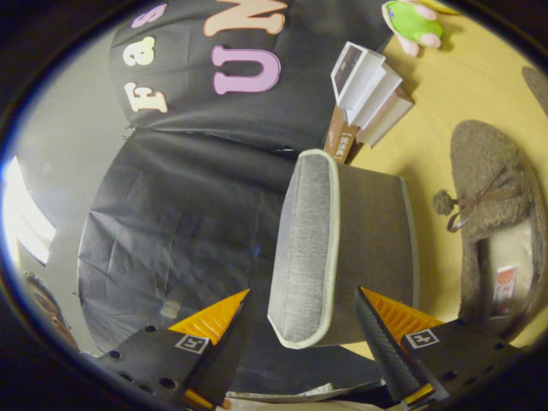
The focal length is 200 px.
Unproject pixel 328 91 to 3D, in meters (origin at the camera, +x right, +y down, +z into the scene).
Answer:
(0.210, -0.567, 0.706)

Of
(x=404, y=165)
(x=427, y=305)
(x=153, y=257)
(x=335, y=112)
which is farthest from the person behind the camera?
(x=153, y=257)

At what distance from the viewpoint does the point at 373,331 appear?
3.09 inches

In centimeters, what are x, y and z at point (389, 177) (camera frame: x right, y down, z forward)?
(17.7, -5.3, 27.3)

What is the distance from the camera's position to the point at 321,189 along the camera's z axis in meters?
0.213

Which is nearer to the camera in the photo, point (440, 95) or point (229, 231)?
point (440, 95)

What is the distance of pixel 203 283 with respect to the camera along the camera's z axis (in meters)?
0.774

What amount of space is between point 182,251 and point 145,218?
1.005 ft

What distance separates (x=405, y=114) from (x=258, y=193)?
2.509 feet

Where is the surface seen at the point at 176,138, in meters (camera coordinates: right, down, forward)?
(-0.627, -0.474, 1.089)

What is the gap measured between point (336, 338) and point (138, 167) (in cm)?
133.0

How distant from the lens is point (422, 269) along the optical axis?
0.206 m

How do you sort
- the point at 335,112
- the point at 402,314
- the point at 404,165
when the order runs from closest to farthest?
the point at 402,314 < the point at 404,165 < the point at 335,112

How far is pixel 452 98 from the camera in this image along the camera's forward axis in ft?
0.527

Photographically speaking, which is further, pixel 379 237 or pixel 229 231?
pixel 229 231

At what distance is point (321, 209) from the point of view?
201 mm

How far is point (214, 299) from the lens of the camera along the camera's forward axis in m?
0.745

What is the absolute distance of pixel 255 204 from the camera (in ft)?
3.080

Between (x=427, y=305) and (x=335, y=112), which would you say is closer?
(x=427, y=305)

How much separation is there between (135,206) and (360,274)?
1.124 m

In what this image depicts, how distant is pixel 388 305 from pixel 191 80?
1134mm

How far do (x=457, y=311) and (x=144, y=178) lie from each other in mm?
1334

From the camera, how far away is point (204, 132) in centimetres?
108.4
